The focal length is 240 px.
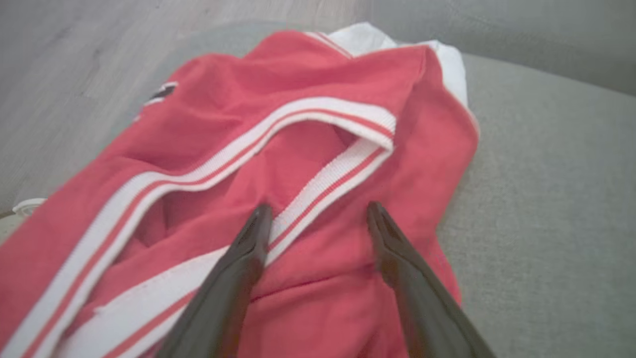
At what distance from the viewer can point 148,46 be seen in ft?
2.166

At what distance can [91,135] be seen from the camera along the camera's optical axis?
0.545 metres

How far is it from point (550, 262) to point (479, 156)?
60 mm

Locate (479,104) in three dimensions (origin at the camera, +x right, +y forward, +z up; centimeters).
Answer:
(10.2, 15.0, 5.4)

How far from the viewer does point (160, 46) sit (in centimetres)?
66.1

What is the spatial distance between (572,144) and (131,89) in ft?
2.662

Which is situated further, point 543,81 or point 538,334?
point 543,81

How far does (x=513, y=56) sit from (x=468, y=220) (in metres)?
0.316

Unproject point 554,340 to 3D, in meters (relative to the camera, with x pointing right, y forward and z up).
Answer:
(0.099, 0.095, -0.063)

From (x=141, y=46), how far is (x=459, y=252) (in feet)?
2.932

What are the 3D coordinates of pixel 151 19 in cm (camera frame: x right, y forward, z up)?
(-50.3, 70.5, 51.7)

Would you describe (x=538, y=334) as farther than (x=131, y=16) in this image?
No

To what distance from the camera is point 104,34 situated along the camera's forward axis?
0.675 m

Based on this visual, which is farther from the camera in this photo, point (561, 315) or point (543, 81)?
point (543, 81)

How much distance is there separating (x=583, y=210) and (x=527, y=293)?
6.1 cm

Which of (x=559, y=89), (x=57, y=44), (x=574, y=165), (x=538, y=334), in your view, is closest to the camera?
(x=538, y=334)

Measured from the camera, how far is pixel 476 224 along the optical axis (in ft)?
0.374

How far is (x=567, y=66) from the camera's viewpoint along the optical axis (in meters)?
0.297

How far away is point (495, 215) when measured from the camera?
0.117 meters

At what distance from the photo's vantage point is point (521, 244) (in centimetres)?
11.1

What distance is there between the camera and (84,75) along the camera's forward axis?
0.613 m

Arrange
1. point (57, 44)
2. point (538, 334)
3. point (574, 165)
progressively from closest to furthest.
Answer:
point (538, 334) → point (574, 165) → point (57, 44)

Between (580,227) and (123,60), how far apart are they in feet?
3.008
